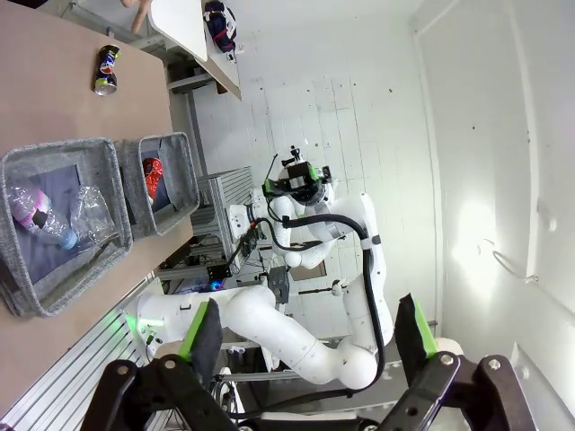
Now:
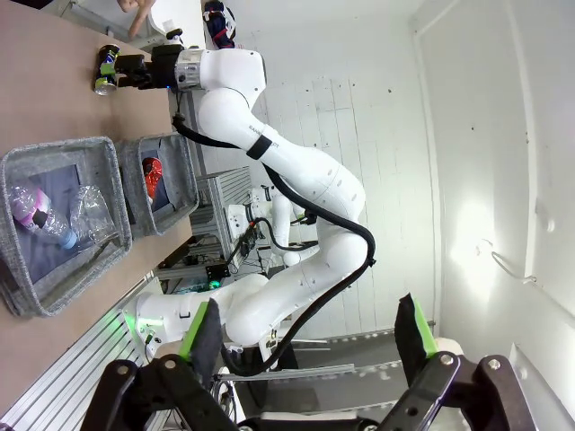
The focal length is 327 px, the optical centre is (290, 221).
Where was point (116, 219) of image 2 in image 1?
[116, 219]
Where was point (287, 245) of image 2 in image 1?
[288, 245]
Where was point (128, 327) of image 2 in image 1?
[129, 327]
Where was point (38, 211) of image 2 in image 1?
[38, 211]
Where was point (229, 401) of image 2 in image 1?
[231, 402]
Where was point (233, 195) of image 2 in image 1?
[234, 195]
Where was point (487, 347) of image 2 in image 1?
[488, 346]
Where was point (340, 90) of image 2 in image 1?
[340, 90]
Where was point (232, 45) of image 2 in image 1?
[232, 45]
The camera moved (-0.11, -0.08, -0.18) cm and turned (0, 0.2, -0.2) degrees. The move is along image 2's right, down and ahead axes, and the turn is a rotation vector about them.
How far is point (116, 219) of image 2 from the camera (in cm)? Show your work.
In image 1: (116, 219)
Lens distortion: too large to triangulate
Depth: about 56.6 cm
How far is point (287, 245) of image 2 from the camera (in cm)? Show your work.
In image 1: (288, 245)
Lens distortion: small
Without the rotation = (288, 245) rotated by (0, -0.2, 0.2) degrees = (287, 245)
Shift in x = 287 - 287 = 0 px, too small to triangulate
Depth: about 197.9 cm
